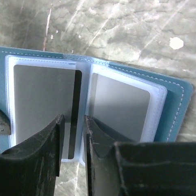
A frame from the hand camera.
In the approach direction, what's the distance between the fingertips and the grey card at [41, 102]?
Approximately 0.9 centimeters
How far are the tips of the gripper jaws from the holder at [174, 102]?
Approximately 7.7 centimeters
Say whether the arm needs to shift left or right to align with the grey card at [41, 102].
Left
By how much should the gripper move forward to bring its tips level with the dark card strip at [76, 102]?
Approximately 0.9 centimeters
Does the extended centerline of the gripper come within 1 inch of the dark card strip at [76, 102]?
Yes
